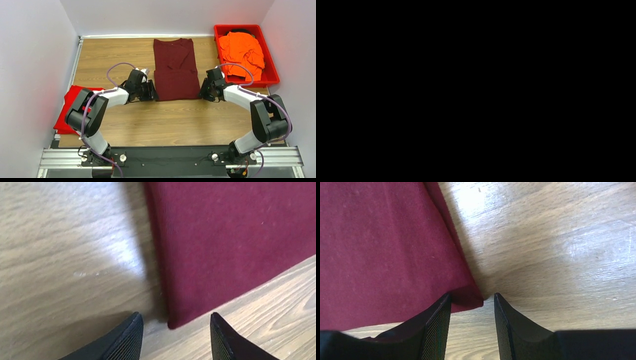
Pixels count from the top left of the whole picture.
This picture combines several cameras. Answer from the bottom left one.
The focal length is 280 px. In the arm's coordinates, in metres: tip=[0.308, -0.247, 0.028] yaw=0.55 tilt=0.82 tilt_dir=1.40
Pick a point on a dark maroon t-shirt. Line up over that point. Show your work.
Dark maroon t-shirt: pixel (261, 203)
Where the gripper would land: (161, 310)
Offset right in the picture ≈ 0.068 m
Offset up in the picture ≈ 0.059 m
Picture right, in the arm's axes = (cos(yaw), sin(yaw)) = (cos(0.55), sin(0.55)) = (0.853, 0.523)
Picture up, in the arm's axes = (-sin(yaw), cos(yaw)) = (-0.523, 0.853)
Move = offset right × picture right + offset up × picture up = 0.068 × (0.853, 0.523) + 0.059 × (-0.523, 0.853) = (0.027, 0.086) m
Goal = tip + move = (0.308, -0.247) + (0.027, 0.086) = (0.335, -0.161) m
Distance to move = √(0.027² + 0.086²) = 0.090 m
Lined up to begin with (within 0.02 m)? 0.090 ≥ 0.02, so no
